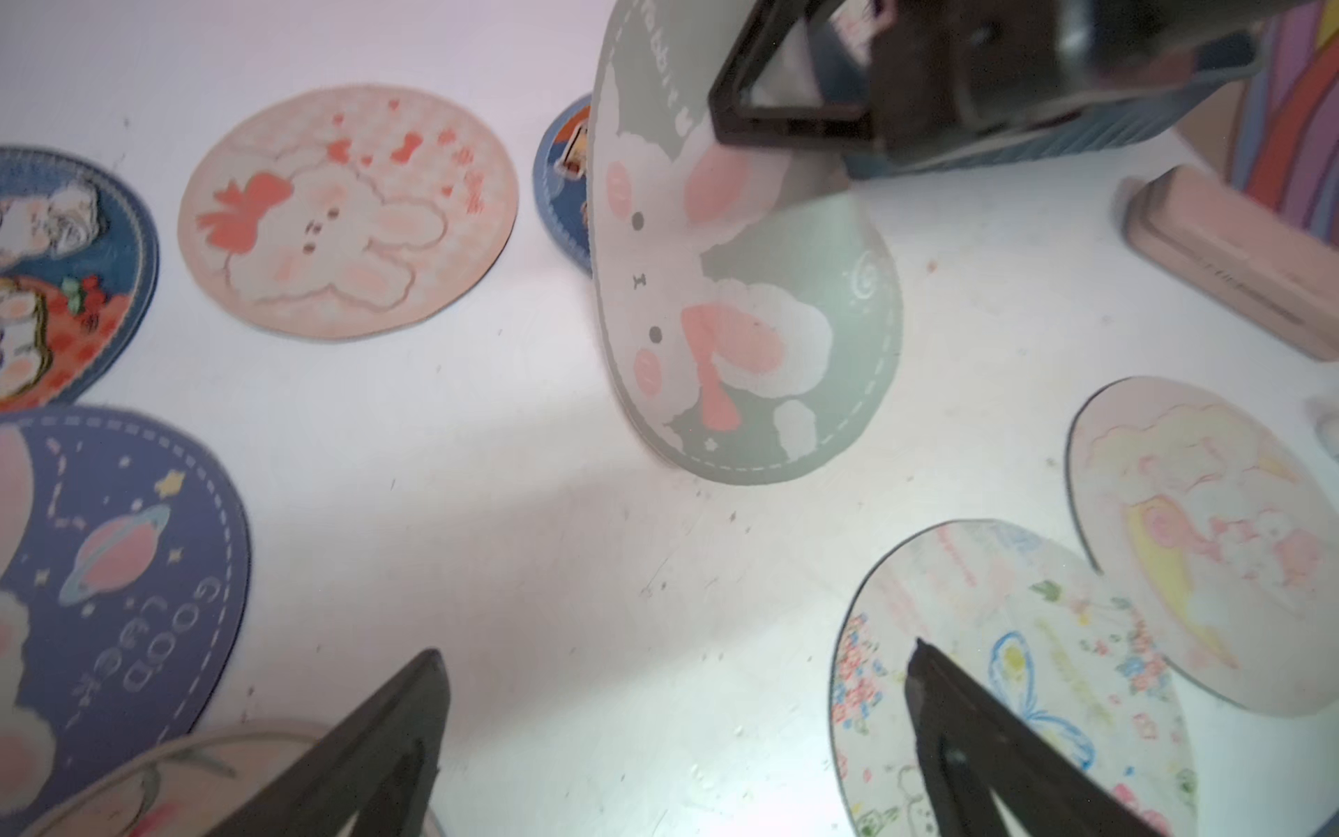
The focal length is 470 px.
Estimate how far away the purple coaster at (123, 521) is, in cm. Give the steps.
Real size ≈ 13.7 cm
Edges: (124, 412), (124, 762)
Size in pixels = 762 - 412 = 350 px
Depth = focal length · real size / size in pixels = 470 · 13.7 / 350 = 18.4 cm
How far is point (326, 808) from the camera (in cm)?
6.4
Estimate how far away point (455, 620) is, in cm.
20.5
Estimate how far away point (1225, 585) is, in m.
0.257
